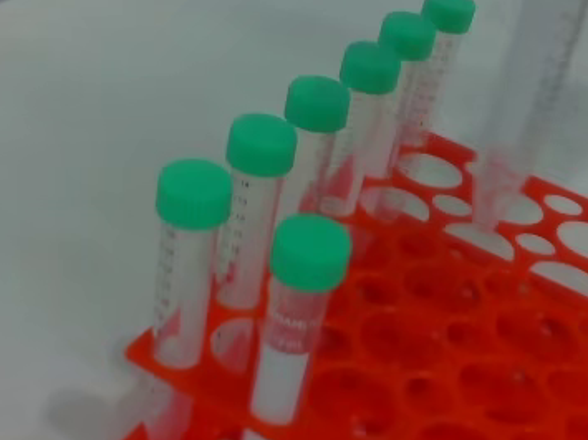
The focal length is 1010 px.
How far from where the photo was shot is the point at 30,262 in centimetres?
41.7

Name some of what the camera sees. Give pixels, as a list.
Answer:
- test tube [545,50]

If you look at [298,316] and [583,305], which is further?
[583,305]

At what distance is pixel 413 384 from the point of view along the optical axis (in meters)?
0.325

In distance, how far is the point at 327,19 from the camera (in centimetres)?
66.9

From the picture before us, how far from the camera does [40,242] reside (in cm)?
42.8

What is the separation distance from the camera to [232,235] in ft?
1.046

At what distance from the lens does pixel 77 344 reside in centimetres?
38.3

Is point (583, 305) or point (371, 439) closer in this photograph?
point (371, 439)

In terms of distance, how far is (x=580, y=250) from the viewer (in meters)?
0.494

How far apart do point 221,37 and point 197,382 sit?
0.354m

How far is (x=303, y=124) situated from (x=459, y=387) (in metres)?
0.100

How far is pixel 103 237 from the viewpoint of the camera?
440mm

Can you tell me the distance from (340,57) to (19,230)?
0.878 ft

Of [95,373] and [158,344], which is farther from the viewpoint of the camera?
[95,373]

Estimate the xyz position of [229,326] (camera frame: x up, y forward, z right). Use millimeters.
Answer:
(-35, 332, -21)

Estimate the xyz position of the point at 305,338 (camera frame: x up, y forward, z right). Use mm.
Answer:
(-33, 277, 3)

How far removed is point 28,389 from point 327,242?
0.153 m
